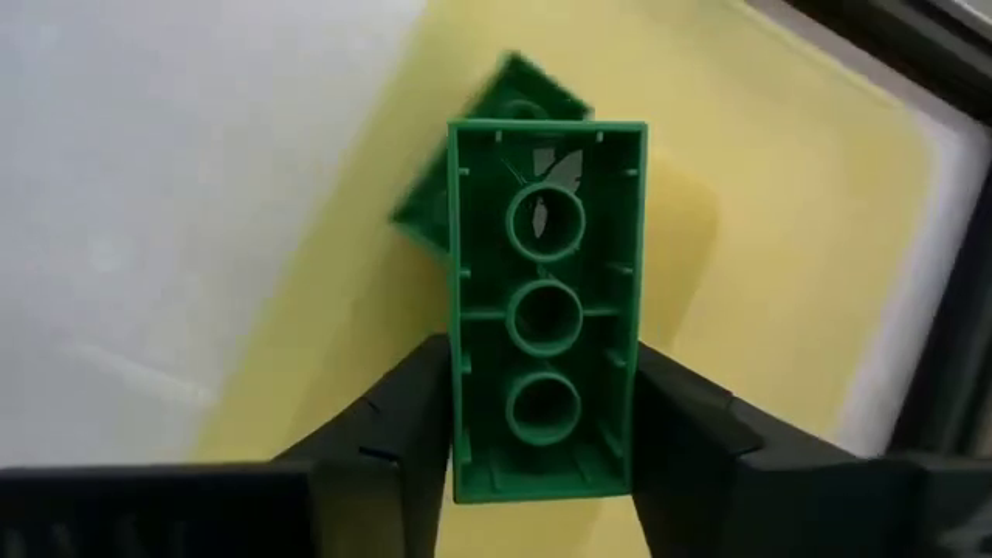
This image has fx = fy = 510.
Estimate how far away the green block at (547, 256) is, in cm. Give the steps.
Real size ~ 6.4 cm
Edge pixels: (547, 121), (547, 498)
Size in the image = 498 - 121 = 377 px
Depth = focal length * real size / size in the image = 510 * 6.4 / 377 = 8.7 cm
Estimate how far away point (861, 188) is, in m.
0.183
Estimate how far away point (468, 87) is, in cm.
17.0
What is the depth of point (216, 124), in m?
0.162
